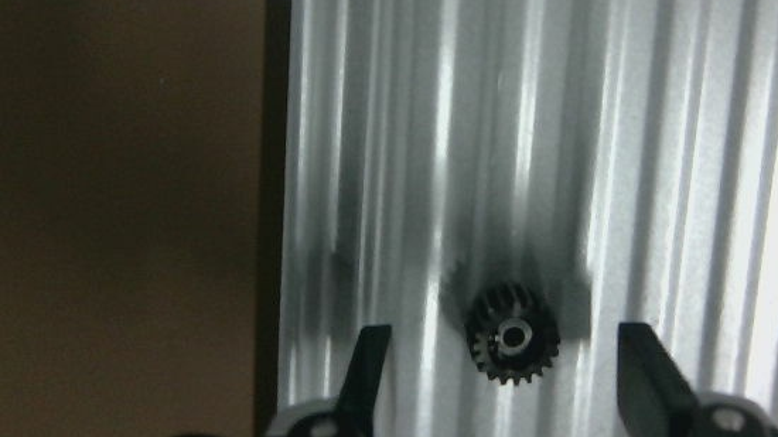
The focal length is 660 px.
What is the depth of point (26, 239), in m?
0.16
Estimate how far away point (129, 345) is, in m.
0.17
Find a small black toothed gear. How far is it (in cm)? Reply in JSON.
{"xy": [511, 327], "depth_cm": 15.8}
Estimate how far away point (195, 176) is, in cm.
16.2
